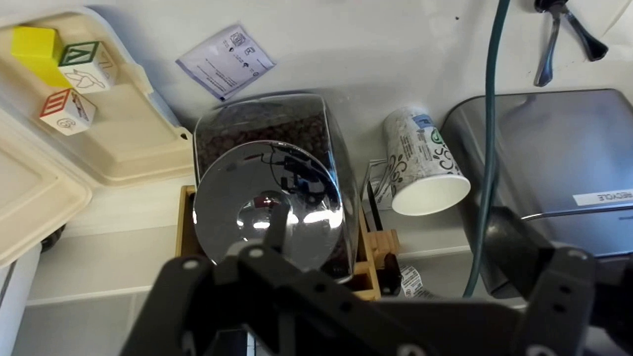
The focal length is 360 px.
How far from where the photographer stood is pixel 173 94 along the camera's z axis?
1.252 feet

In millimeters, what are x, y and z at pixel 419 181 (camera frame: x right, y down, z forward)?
(106, 2, 383)

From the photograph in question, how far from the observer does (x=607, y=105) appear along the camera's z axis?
1.459ft

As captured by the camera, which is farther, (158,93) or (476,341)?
(158,93)

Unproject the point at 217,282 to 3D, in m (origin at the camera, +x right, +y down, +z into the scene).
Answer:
(-0.031, 0.031, 0.109)

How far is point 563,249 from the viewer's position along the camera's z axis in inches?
4.64

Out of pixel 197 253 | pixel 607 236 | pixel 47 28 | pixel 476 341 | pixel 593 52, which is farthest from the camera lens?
pixel 197 253

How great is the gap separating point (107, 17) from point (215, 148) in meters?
0.138

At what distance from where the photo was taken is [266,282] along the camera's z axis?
9.9 cm

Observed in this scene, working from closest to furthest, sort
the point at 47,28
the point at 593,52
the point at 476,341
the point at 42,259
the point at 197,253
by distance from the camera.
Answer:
1. the point at 476,341
2. the point at 47,28
3. the point at 593,52
4. the point at 197,253
5. the point at 42,259

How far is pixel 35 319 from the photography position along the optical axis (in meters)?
0.582

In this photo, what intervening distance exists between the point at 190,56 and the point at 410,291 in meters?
0.421

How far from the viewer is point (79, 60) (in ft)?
0.992

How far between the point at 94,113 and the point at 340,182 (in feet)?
0.902

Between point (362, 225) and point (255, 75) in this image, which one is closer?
point (255, 75)

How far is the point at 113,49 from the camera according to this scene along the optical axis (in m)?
0.318

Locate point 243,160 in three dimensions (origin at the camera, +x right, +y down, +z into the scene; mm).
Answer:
(-64, -16, 307)

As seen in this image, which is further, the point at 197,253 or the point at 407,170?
the point at 197,253

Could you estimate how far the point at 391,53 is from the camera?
0.369 meters

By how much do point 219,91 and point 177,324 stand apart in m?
0.334

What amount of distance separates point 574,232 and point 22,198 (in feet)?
2.043

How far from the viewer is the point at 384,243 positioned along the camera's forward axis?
0.485m

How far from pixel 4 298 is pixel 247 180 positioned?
42.1 cm
